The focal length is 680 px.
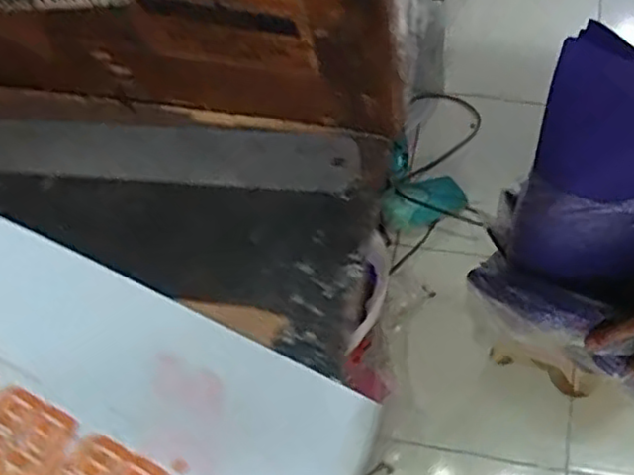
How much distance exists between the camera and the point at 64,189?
0.340 meters

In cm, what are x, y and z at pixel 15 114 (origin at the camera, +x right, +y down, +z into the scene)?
(-14.9, -6.3, 36.7)

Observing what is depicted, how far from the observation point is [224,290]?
309 millimetres

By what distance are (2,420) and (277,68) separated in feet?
0.596

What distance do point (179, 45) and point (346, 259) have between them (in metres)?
0.116

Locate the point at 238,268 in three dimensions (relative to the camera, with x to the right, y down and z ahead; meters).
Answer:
(-0.033, 0.013, 0.312)

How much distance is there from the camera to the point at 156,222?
1.073ft

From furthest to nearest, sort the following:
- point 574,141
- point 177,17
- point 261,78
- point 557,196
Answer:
point 557,196, point 574,141, point 261,78, point 177,17

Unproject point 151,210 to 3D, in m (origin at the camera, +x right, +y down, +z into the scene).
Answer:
(-0.074, -0.013, 0.331)

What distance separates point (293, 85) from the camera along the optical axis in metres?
0.305

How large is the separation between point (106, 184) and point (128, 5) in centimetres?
9.4

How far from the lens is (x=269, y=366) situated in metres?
0.291

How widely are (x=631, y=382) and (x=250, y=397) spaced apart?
19.38 inches

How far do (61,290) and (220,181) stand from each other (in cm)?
8.1

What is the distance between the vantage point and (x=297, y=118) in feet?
1.091

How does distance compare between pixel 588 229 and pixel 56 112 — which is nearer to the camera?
pixel 56 112

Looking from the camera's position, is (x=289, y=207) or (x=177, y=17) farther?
(x=289, y=207)

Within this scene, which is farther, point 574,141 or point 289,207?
point 574,141

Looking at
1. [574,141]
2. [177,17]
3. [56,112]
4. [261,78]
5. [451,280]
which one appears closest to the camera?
[177,17]

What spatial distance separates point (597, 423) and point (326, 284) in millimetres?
807

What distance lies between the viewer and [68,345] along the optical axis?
1.012ft

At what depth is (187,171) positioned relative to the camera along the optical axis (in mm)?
334

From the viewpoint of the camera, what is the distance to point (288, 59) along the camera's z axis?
28.6cm
